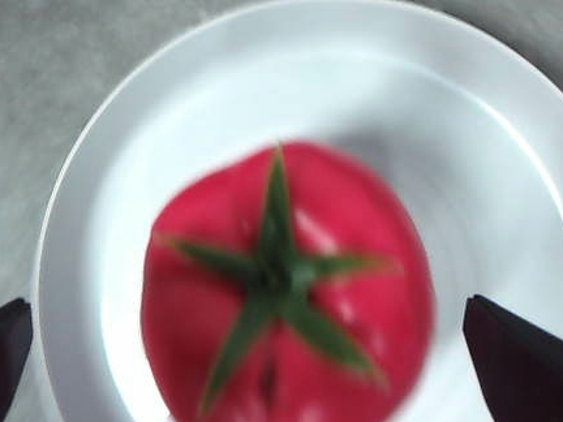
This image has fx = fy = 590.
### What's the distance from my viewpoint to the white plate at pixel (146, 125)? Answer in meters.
Roughly 0.20 m.

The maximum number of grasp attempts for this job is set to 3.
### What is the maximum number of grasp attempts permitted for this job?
3 attempts

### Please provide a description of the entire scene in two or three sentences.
A red tomato with a green, star-shaped stem top sits on a round white plate, viewed from above. Dark gripper fingers are partly visible at the left and right edges of the image. The picture is somewhat blurred.

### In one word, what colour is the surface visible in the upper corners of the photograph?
Grey

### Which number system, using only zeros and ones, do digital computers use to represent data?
The binary system

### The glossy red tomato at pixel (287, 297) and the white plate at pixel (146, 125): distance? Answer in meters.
Roughly 0.10 m.

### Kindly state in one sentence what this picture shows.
The picture shows a red tomato with a green top on a white plate, with dark gripper tips at the sides.

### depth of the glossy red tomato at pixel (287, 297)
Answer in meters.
Roughly 0.14 m.

